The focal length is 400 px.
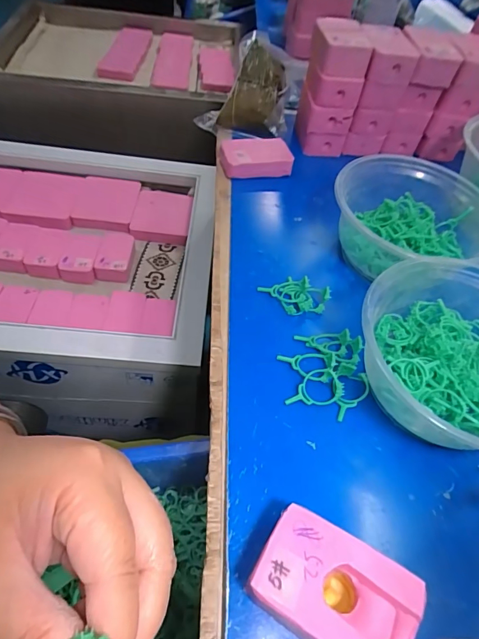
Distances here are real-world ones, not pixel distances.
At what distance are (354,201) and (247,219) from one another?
0.328 ft

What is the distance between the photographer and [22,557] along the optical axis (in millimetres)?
132

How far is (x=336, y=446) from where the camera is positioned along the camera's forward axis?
0.254 meters

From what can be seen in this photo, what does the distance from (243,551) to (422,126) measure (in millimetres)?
465

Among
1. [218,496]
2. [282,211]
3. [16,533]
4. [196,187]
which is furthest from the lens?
[196,187]

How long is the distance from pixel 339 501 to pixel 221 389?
0.100 meters

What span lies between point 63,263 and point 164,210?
20.9 centimetres

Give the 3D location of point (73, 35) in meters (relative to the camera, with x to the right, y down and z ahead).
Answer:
(-0.373, -0.636, 0.892)

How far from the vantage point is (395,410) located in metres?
0.255

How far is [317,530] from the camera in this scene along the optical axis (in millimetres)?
197

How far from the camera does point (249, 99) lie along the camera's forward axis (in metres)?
0.450

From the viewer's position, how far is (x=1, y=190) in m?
0.665

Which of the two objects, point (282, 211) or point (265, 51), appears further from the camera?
point (265, 51)

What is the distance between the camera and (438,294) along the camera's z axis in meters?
0.292

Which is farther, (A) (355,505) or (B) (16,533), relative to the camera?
(A) (355,505)

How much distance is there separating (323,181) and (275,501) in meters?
0.336

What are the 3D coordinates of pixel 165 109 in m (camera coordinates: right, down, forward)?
(-0.135, -0.381, 0.722)

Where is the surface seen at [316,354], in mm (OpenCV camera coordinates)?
(56, 25, 289)

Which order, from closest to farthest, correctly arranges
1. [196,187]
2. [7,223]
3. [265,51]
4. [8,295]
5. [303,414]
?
[303,414] < [265,51] < [8,295] < [7,223] < [196,187]

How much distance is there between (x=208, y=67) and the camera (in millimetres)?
818

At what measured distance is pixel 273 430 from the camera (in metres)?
0.255

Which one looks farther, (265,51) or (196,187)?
(196,187)

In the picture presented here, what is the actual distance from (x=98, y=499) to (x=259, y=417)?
0.446 feet
